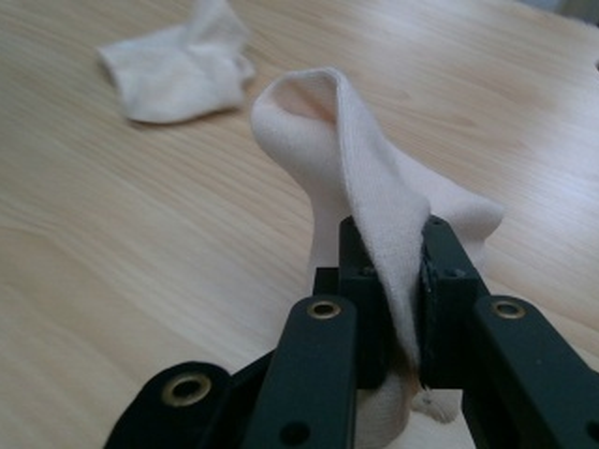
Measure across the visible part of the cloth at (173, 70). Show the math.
True size ≈ 8.5 cm
Edges: (120, 93), (246, 40)
Size in the image = √((246 - 120)² + (93 - 40)²) = 137 px
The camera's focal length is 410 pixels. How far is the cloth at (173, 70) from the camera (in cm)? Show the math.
Depth = focal length × true size / size in the image = 410 × 8.5 / 137 = 25.4 cm
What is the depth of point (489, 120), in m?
0.277
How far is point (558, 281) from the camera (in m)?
0.194
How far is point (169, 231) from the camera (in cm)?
18.8
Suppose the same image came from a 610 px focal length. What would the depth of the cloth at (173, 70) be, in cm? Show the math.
Depth = focal length × true size / size in the image = 610 × 8.5 / 137 = 37.8 cm
